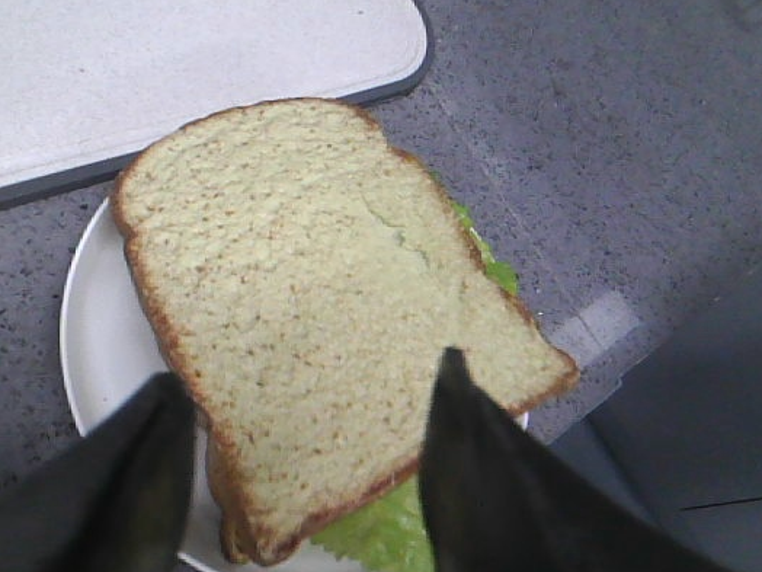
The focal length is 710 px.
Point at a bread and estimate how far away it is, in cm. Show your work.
Pixel: (306, 267)
Opposite edges: (197, 121), (410, 474)
Size in pixels = √((410 − 197)² + (474 − 121)²) = 412 px
Physical size ≈ 13.8 cm
Depth = focal length × physical size ÷ size in pixels = 710 × 13.8 ÷ 412 = 23.8 cm
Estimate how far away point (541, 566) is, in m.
0.078
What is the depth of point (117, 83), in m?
0.292
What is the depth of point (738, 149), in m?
0.461
